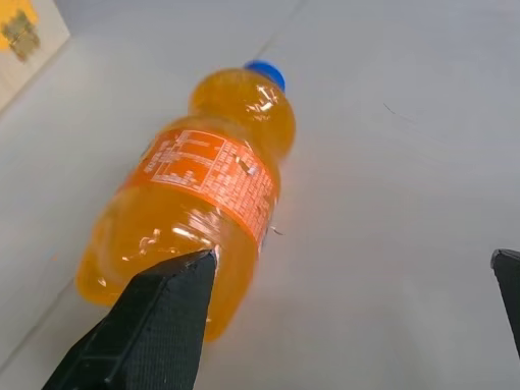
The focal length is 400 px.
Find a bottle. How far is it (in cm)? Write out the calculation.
Position in the image: (201, 190)
Edge pixels: (137, 168), (271, 212)
Size in the image = sqrt((271 - 137)**2 + (212 - 168)**2) = 141 px
Real size ~ 5.3 cm
Distance from the camera = focal length * real size / size in the image = 400 * 5.3 / 141 = 15.0 cm
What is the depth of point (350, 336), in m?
0.149
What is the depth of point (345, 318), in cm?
15.3
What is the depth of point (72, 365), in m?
0.060
